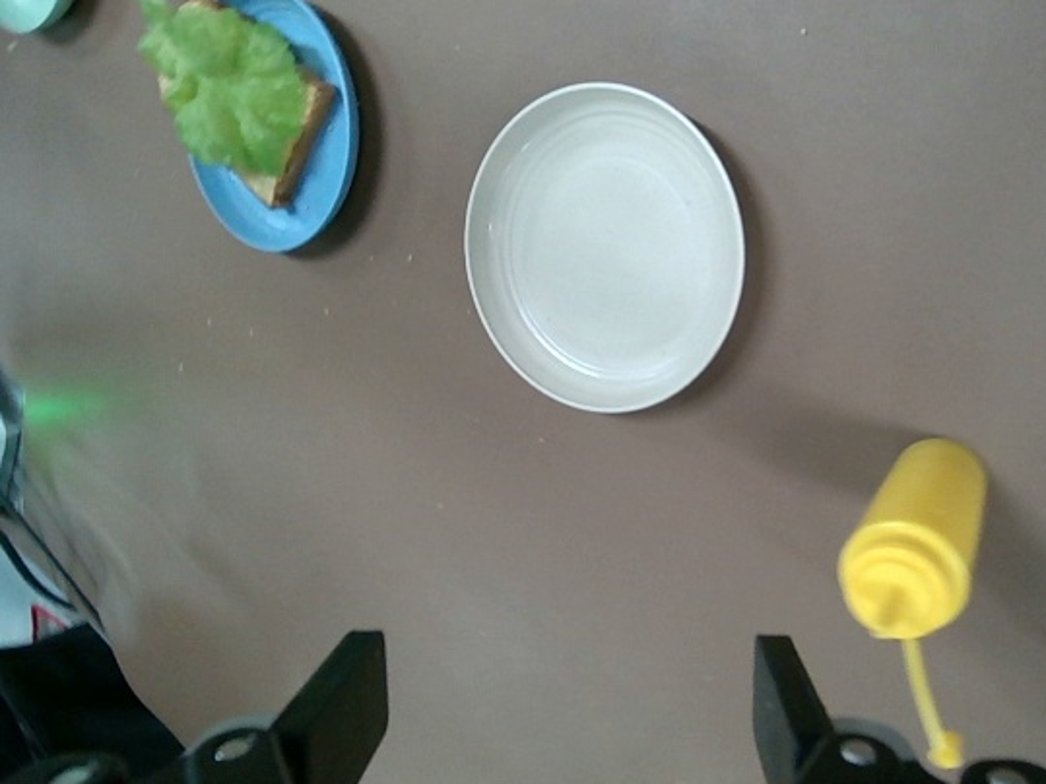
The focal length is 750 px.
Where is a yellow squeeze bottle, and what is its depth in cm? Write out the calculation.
Location: (907, 559)
Opposite edges: (844, 594), (965, 605)
Span in pixels = √((965 − 844)² + (605 − 594)²) = 121 px
Physical span ≈ 4.5 cm
Distance from the camera = focal length × physical span / span in pixels = 750 × 4.5 / 121 = 27.9 cm
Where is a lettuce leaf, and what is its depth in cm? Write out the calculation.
Location: (229, 84)
Opposite edges: (182, 141), (235, 12)
Span in pixels = √((235 − 182)² + (141 − 12)²) = 139 px
Physical span ≈ 10.7 cm
Distance from the camera = focal length × physical span / span in pixels = 750 × 10.7 / 139 = 57.7 cm
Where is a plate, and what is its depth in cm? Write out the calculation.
Location: (606, 249)
Opposite edges: (605, 84), (605, 412)
Span in pixels = 412 − 84 = 328 px
Physical span ≈ 19.7 cm
Distance from the camera = focal length × physical span / span in pixels = 750 × 19.7 / 328 = 45.0 cm
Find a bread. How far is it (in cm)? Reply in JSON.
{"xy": [274, 191], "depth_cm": 59.2}
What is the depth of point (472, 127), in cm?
51.4
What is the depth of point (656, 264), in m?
0.46
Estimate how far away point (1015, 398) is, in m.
0.38
